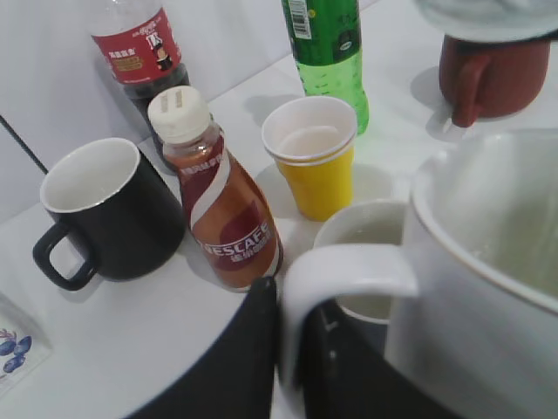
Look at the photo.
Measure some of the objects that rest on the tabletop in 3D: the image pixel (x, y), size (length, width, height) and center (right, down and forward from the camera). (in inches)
- Nescafe coffee bottle: [230, 218]; [1.7, 1.6, 6.3]; [-1.4, 0.1, 11.1] in

